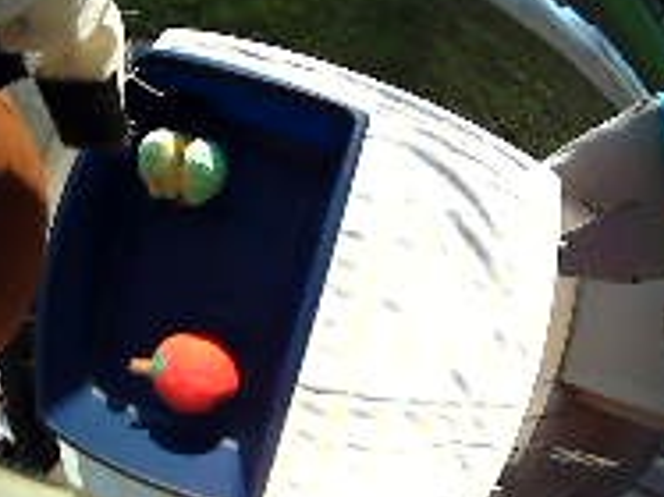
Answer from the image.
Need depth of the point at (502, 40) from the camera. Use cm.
Approximately 133.9 cm
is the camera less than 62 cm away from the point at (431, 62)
No
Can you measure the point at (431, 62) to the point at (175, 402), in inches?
Approximately 66.1 in
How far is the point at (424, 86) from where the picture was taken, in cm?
Approximately 117.6 cm
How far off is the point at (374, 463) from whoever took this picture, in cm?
Approximately 30.6 cm
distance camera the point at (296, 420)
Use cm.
Approximately 29.1 cm
